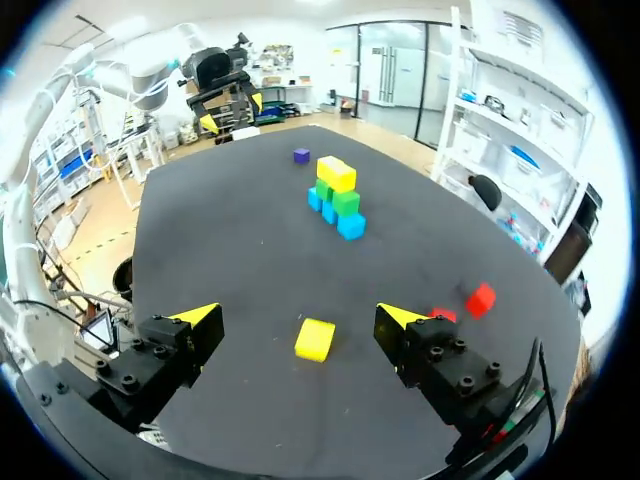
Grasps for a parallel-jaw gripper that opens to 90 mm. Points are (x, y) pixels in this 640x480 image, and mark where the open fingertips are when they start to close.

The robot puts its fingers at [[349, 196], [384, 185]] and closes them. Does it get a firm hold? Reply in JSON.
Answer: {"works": false, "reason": "slips"}

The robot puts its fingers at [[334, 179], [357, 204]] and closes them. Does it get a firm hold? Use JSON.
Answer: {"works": false, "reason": "finger_hits_object"}

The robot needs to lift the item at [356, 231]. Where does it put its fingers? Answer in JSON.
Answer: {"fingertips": [[309, 185], [358, 181]]}

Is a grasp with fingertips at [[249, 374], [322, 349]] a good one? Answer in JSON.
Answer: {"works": false, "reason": "finger_hits_object"}

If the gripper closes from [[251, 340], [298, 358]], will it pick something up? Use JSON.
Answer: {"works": false, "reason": "finger_hits_object"}

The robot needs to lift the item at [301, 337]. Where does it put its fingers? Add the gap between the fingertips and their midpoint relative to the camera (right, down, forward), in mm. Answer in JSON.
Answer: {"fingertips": [[290, 337], [339, 349]], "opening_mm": 52, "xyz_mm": [8, 112, 192]}

